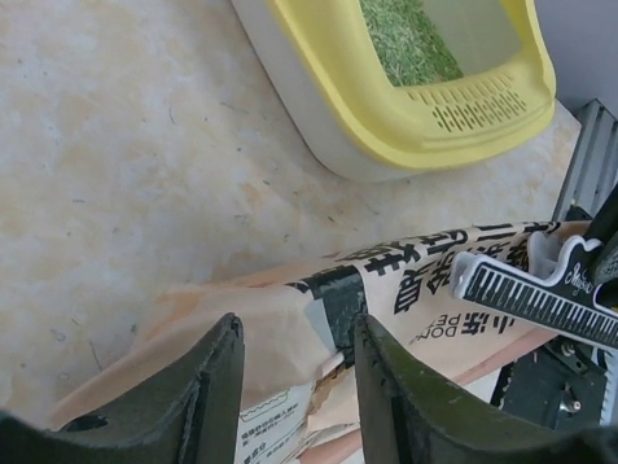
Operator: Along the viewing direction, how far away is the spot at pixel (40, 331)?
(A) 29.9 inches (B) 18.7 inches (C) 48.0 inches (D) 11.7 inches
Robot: D
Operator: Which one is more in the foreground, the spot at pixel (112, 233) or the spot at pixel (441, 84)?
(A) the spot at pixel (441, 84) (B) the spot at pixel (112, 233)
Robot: B
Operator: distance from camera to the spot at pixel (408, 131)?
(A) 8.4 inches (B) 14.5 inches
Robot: B
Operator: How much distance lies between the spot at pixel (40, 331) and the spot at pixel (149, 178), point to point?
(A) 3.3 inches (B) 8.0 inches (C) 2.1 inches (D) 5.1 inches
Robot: D
